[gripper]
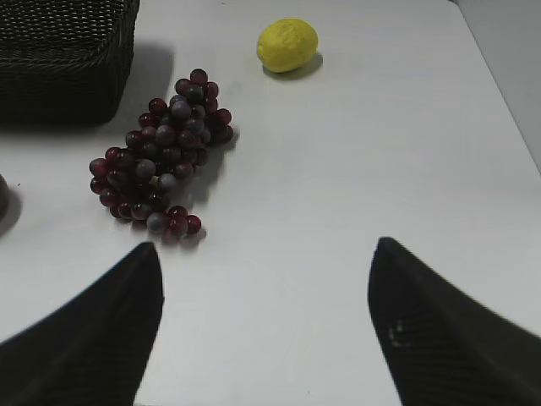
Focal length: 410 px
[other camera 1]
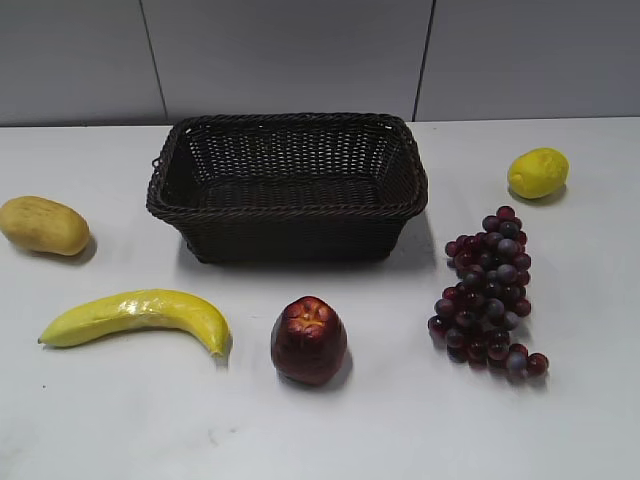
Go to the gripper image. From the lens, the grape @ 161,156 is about 38.9 centimeters away.
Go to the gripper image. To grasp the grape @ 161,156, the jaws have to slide left.
